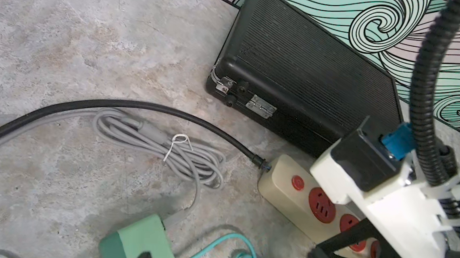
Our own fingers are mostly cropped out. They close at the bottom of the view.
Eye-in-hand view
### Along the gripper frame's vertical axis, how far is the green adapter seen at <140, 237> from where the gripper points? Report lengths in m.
Down: 0.088 m

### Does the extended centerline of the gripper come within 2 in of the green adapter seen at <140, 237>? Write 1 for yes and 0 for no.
0

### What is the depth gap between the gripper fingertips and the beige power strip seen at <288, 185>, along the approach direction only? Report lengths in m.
~0.163 m

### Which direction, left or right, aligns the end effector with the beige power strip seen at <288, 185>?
Right

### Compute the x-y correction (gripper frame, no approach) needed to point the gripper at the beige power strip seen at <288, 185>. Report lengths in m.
Right: 0.063 m and down: 0.119 m

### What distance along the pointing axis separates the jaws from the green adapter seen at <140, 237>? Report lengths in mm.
~78 mm

